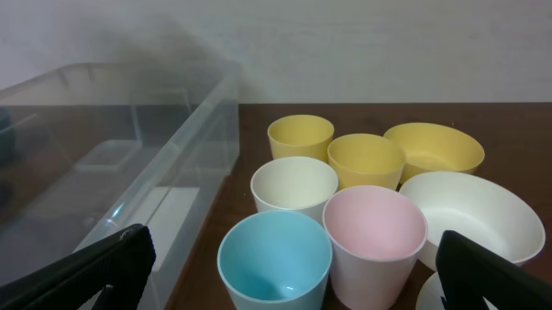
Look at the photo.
Q: Were the photo reflected across its horizontal midline, where would the pink cup near (376, 226) end up, left or right?
A: right
Q: From which side should air be blown at the white bowl near (468, 205) to move it toward the photo's middle, right or left?
A: right
Q: A curtain drawn across the picture starting from the left side would cover which first, the light blue cup near (276, 246) or the pink cup near (376, 226)?
A: the light blue cup
Q: Because of the white bowl near (468, 205), which side of the frame is the safe lane, left or right?
A: left
